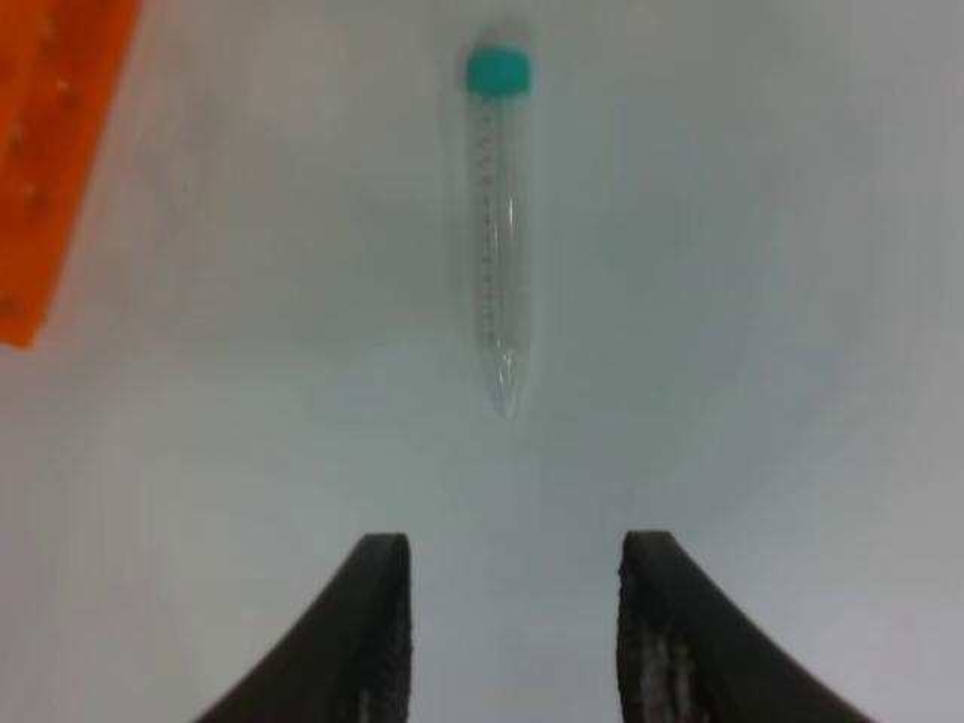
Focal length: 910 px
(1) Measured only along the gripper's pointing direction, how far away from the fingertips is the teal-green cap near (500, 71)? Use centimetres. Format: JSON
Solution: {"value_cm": 21.7}
